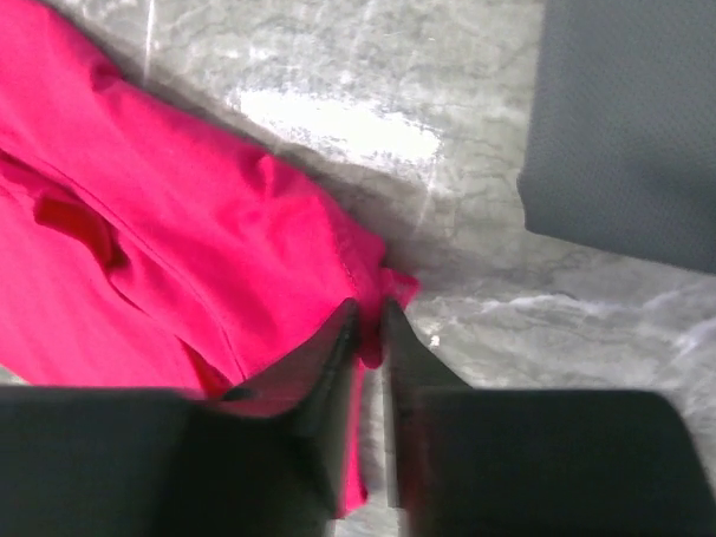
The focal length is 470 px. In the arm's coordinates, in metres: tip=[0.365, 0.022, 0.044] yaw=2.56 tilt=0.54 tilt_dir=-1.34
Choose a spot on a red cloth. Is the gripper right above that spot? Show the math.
Red cloth: at (171, 256)
Going straight down, the gripper lands at: (382, 293)
Offset right in the image ≈ -0.097 m
Offset up in the image ≈ -0.007 m (measured in the arm's xy plane; from this camera angle, the point appears above the landing spot)
Image right, in the arm's axes = (cos(yaw), sin(yaw)) = (cos(2.56), sin(2.56)) = (-0.836, 0.549)
Image up, in the arm's axes = (-sin(yaw), cos(yaw)) = (-0.549, -0.836)
Move = offset right · image right + offset up · image up = -0.097 · (-0.836, 0.549) + (-0.007) · (-0.549, -0.836) = (0.085, -0.047) m
Target = tip + move = (0.365, 0.022) + (0.085, -0.047) = (0.450, -0.025) m
Distance to move = √(0.085² + (-0.047)²) = 0.097 m
Lined up (within 0.02 m)? 0.097 ≥ 0.02, so no
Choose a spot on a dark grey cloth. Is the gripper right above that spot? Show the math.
Dark grey cloth: at (639, 170)
Going straight down, the gripper lands at: (382, 293)
Offset right in the image ≈ 0.067 m
Offset up in the image ≈ 0.050 m
Image right, in the arm's axes = (cos(yaw), sin(yaw)) = (cos(2.56), sin(2.56)) = (-0.836, 0.549)
Image up, in the arm's axes = (-sin(yaw), cos(yaw)) = (-0.549, -0.836)
Move = offset right · image right + offset up · image up = 0.067 · (-0.836, 0.549) + 0.050 · (-0.549, -0.836) = (-0.083, -0.005) m
Target = tip + move = (0.365, 0.022) + (-0.083, -0.005) = (0.282, 0.017) m
Distance to move = √((-0.083)² + (-0.005)²) = 0.083 m
Lined up (within 0.02 m)? 0.083 ≥ 0.02, so no
